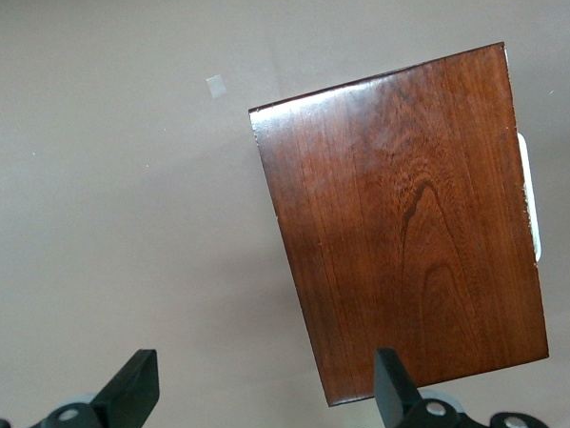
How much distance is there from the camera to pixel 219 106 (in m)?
0.576

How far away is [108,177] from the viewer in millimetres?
599

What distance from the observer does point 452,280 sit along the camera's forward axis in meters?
0.391

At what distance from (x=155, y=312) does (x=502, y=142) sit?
0.568 meters

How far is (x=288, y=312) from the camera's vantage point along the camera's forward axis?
0.623 meters

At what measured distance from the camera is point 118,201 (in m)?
0.604

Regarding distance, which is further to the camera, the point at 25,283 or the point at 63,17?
the point at 25,283

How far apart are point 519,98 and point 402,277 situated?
37.4 cm

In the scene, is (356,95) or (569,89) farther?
(569,89)

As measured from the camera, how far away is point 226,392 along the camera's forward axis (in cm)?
64.9

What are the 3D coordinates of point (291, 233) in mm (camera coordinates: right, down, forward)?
(7, 20, 388)

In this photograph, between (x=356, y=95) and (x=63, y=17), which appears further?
(x=63, y=17)

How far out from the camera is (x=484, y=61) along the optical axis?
1.167ft

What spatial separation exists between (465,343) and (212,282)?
390 millimetres

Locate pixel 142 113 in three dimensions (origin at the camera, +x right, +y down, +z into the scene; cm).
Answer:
(-22.3, -15.6, 58.1)

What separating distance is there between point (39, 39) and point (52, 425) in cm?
64.6

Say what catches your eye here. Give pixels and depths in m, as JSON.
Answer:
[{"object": "dark reddish-brown box", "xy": [411, 220], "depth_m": 0.382}]

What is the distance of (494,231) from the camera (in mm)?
381
